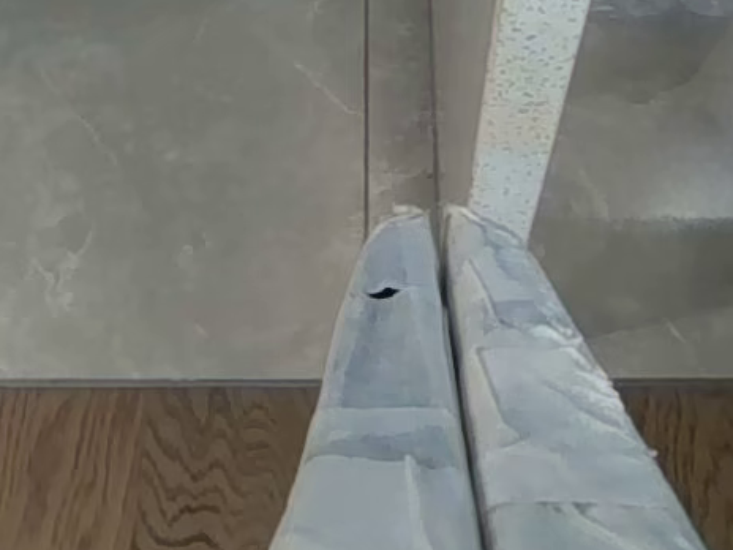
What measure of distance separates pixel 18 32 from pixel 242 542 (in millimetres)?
537

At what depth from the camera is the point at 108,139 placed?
0.91 meters

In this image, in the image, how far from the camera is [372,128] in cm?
91.5

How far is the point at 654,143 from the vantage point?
2.979ft

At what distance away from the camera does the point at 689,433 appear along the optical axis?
2.569ft

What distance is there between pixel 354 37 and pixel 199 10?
151mm

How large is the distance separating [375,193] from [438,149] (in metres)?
0.07

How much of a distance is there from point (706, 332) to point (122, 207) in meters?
0.49

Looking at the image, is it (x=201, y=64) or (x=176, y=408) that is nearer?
(x=176, y=408)

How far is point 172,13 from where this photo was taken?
3.213ft

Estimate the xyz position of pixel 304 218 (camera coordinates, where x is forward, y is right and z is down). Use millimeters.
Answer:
(871, -55, -46)

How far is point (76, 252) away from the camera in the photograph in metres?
0.85

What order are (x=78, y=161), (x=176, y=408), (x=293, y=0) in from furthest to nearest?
1. (x=293, y=0)
2. (x=78, y=161)
3. (x=176, y=408)

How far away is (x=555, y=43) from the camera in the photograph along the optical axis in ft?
1.57

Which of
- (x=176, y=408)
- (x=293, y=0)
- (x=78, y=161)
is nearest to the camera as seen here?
(x=176, y=408)

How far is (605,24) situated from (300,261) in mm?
374

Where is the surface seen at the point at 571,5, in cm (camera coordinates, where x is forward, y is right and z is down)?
(45.8, 8.9, -11.8)

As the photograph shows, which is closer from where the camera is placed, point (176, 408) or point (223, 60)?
point (176, 408)

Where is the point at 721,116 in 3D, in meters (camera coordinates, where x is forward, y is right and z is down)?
(0.921, 0.312, -0.139)

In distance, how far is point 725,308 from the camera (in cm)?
83.2

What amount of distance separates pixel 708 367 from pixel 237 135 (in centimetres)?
44.1

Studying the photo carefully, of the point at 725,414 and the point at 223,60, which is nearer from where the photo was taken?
the point at 725,414

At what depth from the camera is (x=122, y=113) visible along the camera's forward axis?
92.4 centimetres
